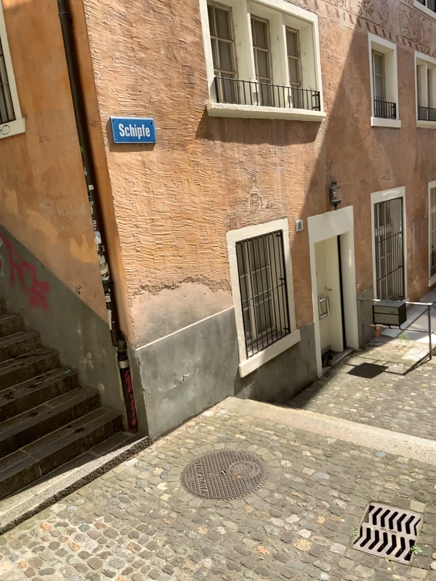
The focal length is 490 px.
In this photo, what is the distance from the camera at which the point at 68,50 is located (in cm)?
412

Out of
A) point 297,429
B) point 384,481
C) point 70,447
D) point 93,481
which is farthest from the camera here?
point 297,429

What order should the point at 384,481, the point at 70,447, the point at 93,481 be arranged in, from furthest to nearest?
1. the point at 70,447
2. the point at 93,481
3. the point at 384,481

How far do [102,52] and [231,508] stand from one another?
374 cm

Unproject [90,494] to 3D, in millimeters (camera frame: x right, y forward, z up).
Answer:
(-1027, 3893, -1653)

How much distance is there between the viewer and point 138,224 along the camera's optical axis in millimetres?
4426

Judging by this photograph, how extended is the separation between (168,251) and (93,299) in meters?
0.85

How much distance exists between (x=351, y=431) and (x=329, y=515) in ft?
3.96

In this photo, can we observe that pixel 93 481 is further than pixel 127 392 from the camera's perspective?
No

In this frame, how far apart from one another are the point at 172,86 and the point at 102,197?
1.38 metres

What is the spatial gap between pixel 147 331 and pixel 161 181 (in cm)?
143

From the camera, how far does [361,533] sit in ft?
10.4

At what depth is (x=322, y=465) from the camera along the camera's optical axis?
4.01 meters

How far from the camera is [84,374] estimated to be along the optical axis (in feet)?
16.4

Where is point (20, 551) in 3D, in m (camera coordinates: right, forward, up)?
(-1.35, 3.31, -1.79)

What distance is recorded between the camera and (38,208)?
186 inches

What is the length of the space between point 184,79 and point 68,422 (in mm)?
3508

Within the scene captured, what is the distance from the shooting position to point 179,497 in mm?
3758

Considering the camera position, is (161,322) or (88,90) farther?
(161,322)

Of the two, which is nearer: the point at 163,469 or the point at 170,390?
the point at 163,469

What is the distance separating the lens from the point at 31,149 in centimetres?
449

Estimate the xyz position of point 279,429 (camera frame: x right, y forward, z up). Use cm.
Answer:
(59, 470, -136)

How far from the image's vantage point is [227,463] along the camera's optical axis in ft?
13.7
